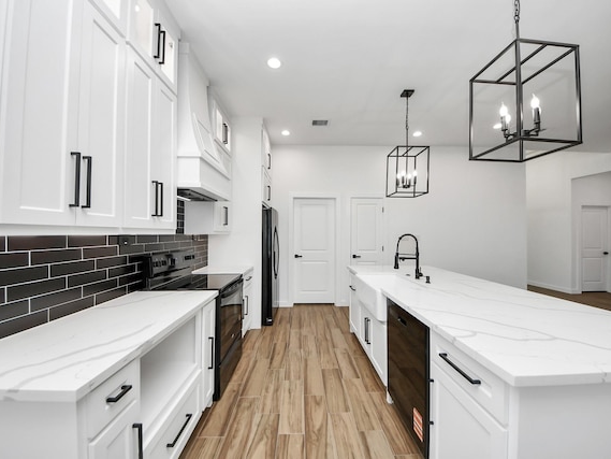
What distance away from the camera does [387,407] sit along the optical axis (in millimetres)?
2024

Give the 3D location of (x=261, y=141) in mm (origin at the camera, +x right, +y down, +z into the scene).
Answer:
(-600, -1205, 3789)

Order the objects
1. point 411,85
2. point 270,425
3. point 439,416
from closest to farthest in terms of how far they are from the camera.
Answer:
1. point 439,416
2. point 270,425
3. point 411,85

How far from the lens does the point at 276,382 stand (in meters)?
2.38

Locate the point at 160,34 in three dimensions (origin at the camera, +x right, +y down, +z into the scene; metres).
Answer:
(-0.94, -1.27, 1.81)

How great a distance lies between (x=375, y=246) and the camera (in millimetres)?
4958

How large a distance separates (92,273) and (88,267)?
0.17 ft

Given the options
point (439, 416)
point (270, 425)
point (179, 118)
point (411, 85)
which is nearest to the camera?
point (439, 416)

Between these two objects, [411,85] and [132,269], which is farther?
[411,85]

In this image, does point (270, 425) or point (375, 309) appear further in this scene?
point (375, 309)

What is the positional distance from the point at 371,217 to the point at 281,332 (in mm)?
2571

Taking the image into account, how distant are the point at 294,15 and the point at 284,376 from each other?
289 cm

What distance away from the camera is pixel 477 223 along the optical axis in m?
5.12

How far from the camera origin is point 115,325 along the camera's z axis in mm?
1283

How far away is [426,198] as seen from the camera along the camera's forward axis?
5041 mm

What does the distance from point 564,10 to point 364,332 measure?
2939 mm

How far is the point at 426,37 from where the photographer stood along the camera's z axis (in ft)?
7.23

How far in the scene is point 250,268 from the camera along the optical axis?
3.48 m

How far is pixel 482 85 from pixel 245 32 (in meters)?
2.54

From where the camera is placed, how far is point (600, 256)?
19.4 ft

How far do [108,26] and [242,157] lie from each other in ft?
7.98

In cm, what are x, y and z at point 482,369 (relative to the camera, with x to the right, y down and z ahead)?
(64, 51, 100)

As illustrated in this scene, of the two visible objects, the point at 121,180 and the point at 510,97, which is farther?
the point at 510,97
